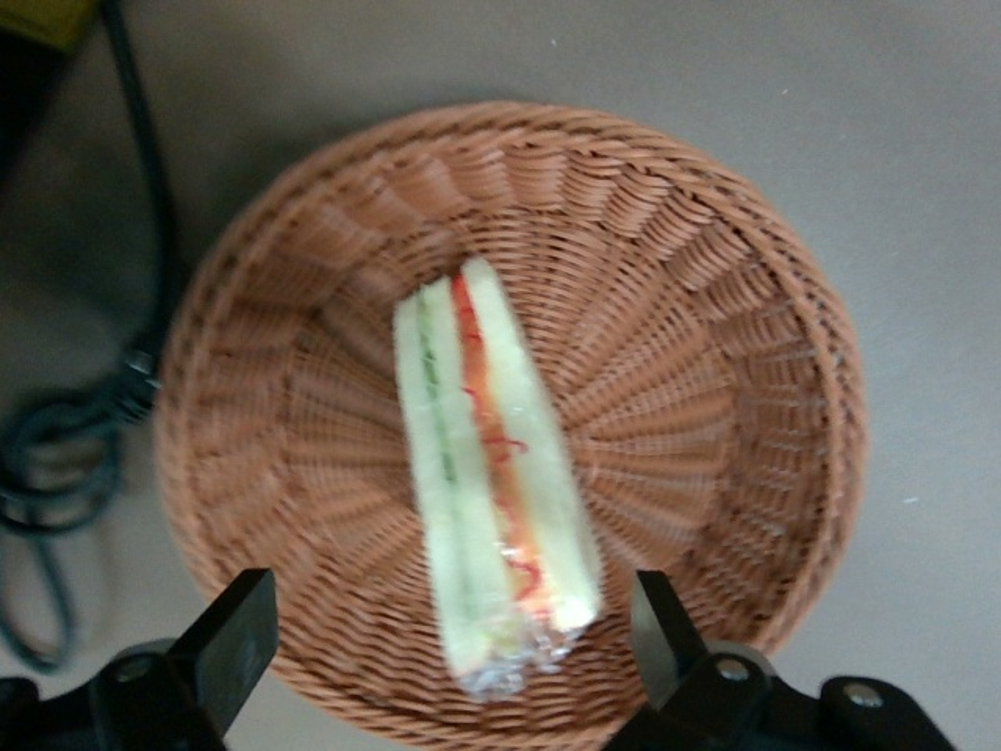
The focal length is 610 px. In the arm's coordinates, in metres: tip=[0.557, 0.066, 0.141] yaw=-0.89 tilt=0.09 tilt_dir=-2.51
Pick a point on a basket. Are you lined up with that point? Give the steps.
Basket: at (693, 343)
Spot straight below the gripper: (468, 508)
Offset right in the picture: about 0.100 m
Offset up in the picture: about 0.039 m
Picture right, in the arm's axes = (cos(yaw), sin(yaw)) = (cos(-0.89), sin(-0.89)) = (0.629, -0.777)
Picture up, in the arm's axes = (-sin(yaw), cos(yaw)) = (0.777, 0.629)
Move = offset right * picture right + offset up * picture up = 0.100 * (0.629, -0.777) + 0.039 * (0.777, 0.629) = (0.093, -0.053) m
New position = tip + move = (0.557, 0.066) + (0.093, -0.053) = (0.650, 0.013) m
Distance to move = sqrt(0.093^2 + (-0.053)^2) = 0.107 m
Lined up (within 0.02 m)? 0.107 >= 0.02, so no
